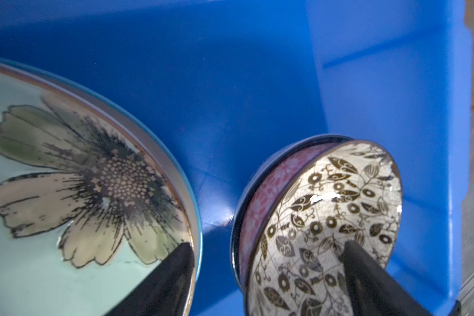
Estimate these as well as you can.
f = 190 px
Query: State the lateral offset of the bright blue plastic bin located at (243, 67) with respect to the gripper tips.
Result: left 14 mm
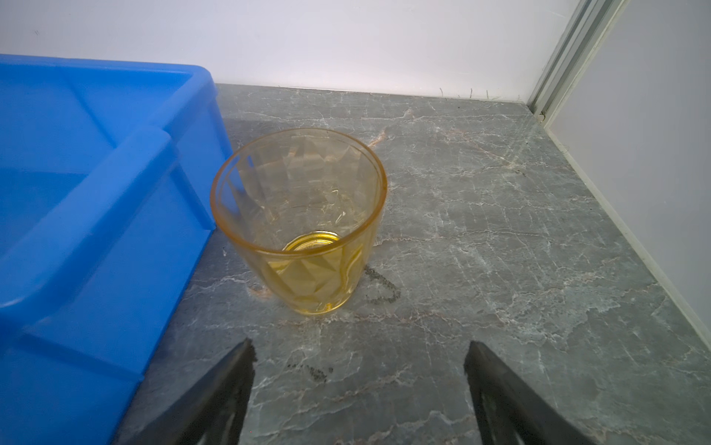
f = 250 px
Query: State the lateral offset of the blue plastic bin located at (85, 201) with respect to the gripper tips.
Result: left 107 mm
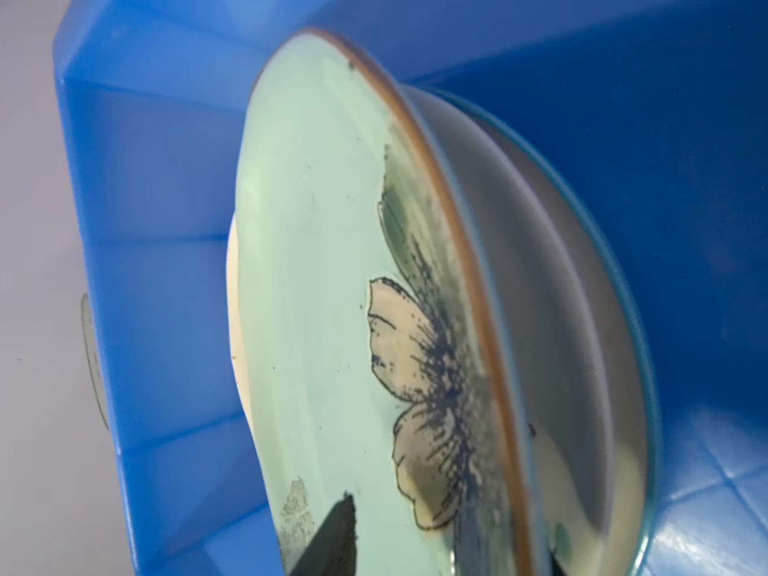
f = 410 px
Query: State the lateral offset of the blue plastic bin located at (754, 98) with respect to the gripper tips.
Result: right 74 mm
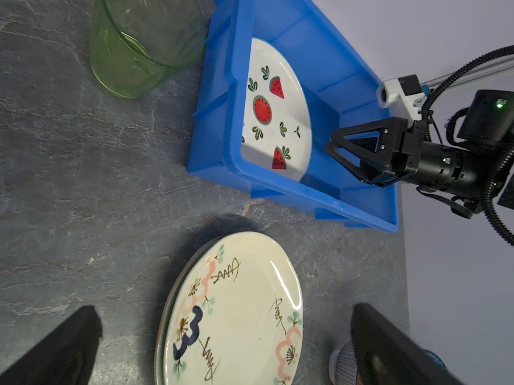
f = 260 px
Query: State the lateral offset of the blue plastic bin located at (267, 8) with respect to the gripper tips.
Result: right 66 mm
